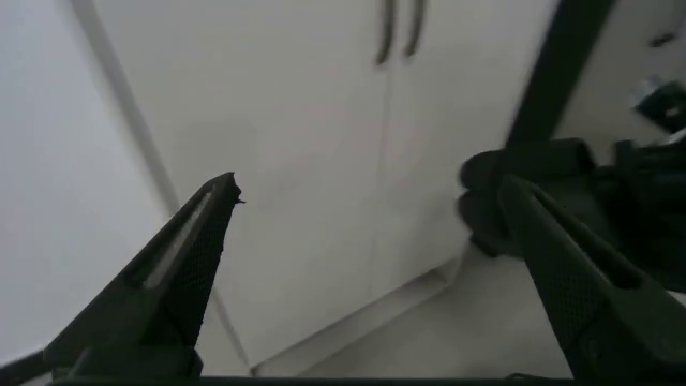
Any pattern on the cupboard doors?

No, the cupboard doors look plain, with no visible pattern.

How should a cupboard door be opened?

Grip its handle and pull gently.

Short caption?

A tilted, blurry view past two dark gripper fingers toward a white cupboard and some dark objects.

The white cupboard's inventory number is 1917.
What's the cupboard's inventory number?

The cupboard's inventory number is 1917.

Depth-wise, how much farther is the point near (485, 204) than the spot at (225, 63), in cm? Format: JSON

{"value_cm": 5.7}

